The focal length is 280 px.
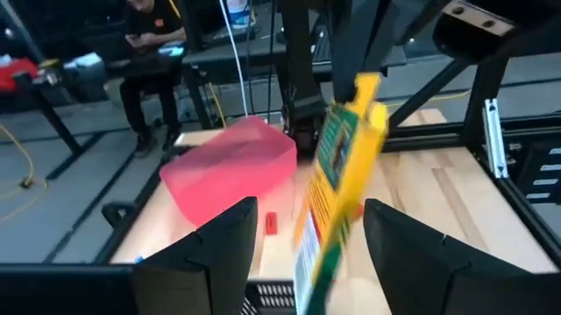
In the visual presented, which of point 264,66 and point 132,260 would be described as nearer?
point 132,260

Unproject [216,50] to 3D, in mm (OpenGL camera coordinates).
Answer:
(-257, 428, -1097)

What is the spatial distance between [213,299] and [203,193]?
0.609 meters

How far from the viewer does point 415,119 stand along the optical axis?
0.750 metres

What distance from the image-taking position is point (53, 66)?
234.6cm

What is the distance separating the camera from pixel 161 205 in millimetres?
640

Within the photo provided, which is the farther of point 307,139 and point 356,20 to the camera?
point 307,139

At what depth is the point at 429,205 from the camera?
0.520m

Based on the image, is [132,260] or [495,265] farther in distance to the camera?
[132,260]

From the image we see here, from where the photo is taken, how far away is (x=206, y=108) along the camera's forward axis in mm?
2578

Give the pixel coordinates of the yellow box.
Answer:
(337, 189)

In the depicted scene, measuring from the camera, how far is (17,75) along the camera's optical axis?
2299 millimetres

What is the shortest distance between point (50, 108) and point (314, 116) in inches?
119.25

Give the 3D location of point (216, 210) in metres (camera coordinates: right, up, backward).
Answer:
(-0.125, -0.095, -0.537)

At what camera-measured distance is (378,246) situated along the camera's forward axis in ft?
0.301

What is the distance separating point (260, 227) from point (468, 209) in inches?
14.83

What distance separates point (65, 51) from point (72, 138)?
881mm

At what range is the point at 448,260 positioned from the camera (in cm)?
6.1
